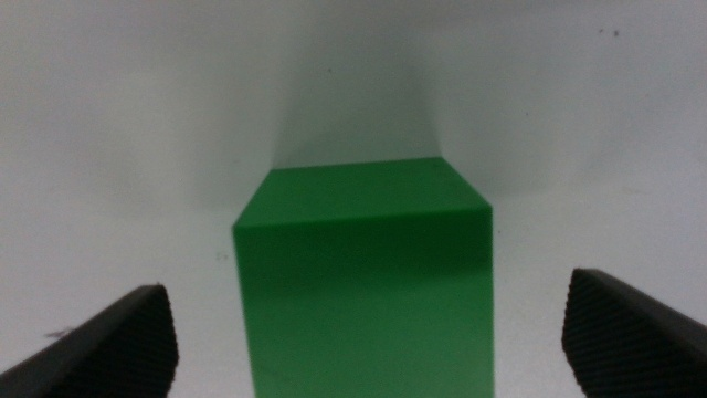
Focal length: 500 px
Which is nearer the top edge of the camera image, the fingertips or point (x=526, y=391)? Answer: The fingertips.
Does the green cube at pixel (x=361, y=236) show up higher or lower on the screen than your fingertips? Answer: Higher.
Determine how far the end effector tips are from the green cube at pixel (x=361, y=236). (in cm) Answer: About 4.0 cm.
